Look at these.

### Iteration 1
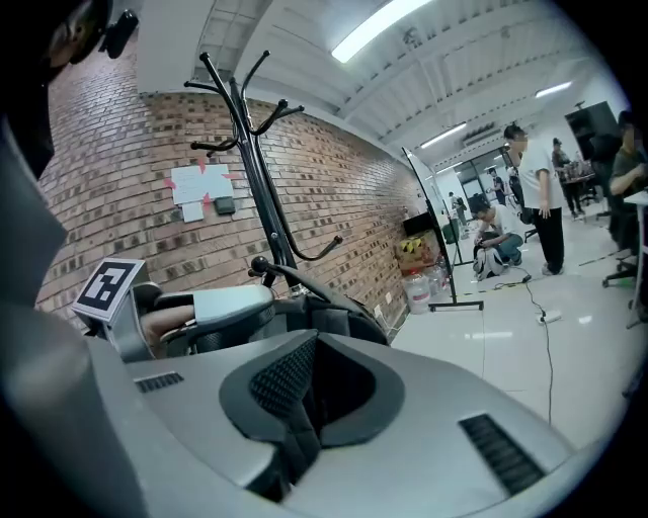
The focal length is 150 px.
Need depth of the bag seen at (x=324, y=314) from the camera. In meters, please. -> 0.20 meters
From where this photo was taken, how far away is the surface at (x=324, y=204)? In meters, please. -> 1.05 meters
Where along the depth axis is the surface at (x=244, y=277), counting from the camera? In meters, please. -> 0.64 meters
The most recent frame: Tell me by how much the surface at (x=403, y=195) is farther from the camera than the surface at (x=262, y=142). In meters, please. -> 1.52 meters
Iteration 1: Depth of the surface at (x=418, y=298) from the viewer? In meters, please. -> 1.44 meters

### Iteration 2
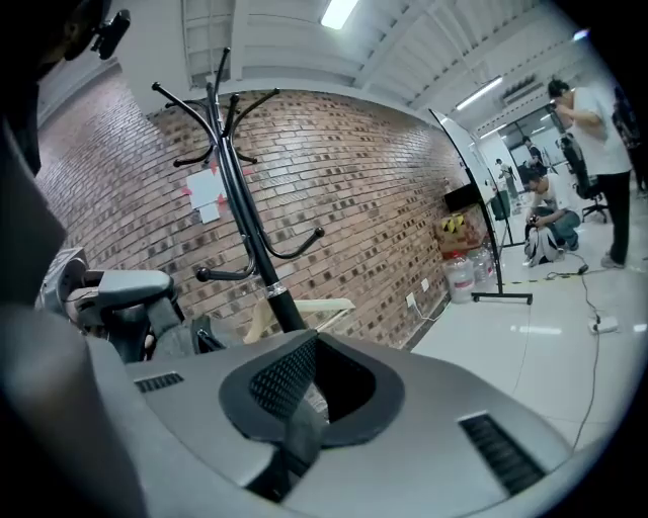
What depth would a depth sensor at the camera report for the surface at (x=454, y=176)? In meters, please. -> 1.80 meters
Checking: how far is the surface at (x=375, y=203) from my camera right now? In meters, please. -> 1.02 meters
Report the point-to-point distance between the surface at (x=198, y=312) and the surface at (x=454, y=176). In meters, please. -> 3.30 meters
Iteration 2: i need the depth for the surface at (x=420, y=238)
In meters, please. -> 1.16 meters
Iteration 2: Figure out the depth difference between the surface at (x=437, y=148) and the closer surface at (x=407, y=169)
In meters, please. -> 0.49 meters
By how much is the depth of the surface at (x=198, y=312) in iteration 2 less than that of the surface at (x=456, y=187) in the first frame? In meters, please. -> 2.30 meters
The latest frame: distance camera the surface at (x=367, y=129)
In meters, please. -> 1.13 meters
